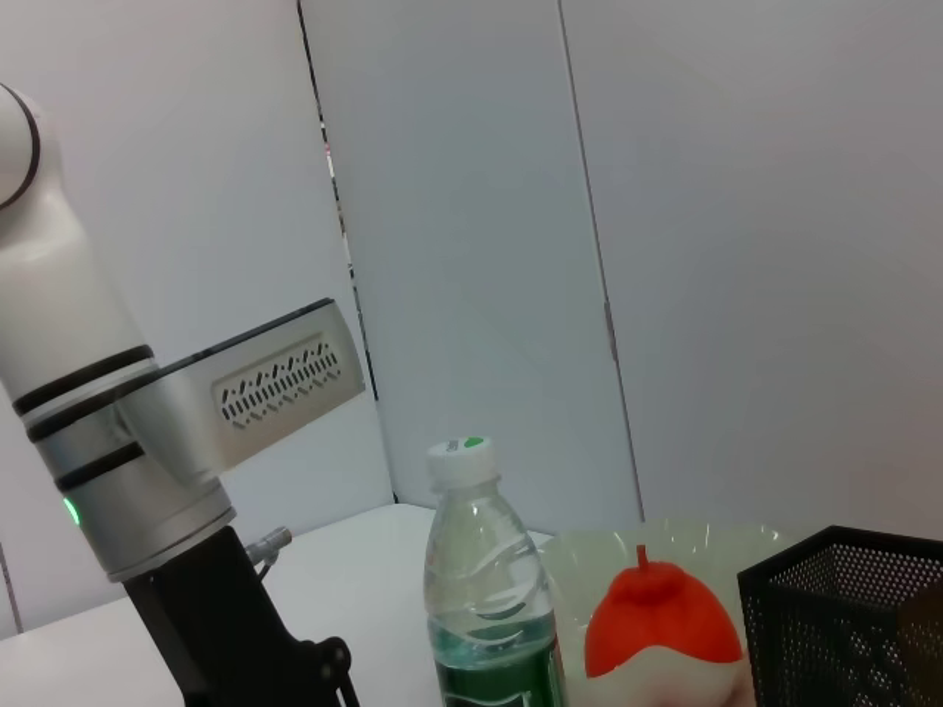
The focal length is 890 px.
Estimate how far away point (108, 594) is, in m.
0.87
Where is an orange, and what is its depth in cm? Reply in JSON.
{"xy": [663, 617], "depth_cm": 48.6}
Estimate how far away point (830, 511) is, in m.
0.59
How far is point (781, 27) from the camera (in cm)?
53.6
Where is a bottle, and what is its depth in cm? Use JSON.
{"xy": [478, 589], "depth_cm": 40.1}
